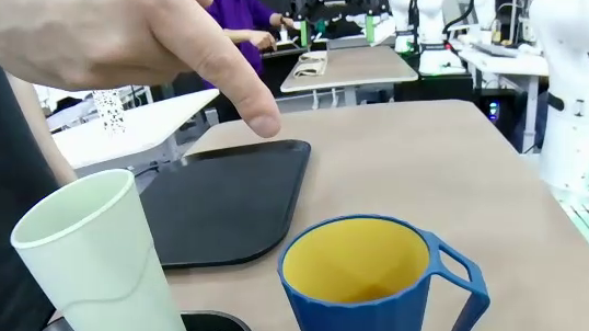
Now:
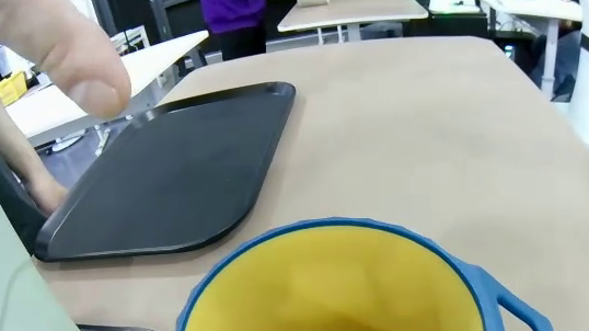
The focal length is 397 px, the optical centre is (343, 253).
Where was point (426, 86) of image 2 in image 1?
[416, 143]
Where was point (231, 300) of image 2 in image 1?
[312, 256]
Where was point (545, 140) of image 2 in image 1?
[510, 183]
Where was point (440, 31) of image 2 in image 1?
[429, 92]
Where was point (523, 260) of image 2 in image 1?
[489, 264]
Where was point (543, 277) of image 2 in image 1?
[503, 275]
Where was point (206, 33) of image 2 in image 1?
[216, 91]
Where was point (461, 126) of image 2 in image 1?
[444, 175]
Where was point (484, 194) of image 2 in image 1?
[460, 223]
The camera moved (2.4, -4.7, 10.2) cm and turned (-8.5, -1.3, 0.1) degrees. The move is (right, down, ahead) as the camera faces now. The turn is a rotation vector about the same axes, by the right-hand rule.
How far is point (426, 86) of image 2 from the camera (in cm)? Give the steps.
Same point in image 1: (416, 143)
Lens distortion: too large to triangulate
Depth by eye ≈ 48.7 cm
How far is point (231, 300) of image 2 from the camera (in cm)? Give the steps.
Same point in image 1: (312, 256)
Lens distortion: small
Corrected for the turn = (312, 256) rotated by (8.5, 1.3, -0.1) degrees = (321, 197)
Parallax in y = 197 - 300 = -103 px
Pixels from centre = 197 - 253 = -56 px
Depth = (focal length · move down - pixels from centre · move ahead) / parallax = (397 · (-4.7) - (-56) · 10.2) / (-103) = (-1865.9 - (-571.2)) / (-103) = -1294.7 / (-103) = 12.6 cm
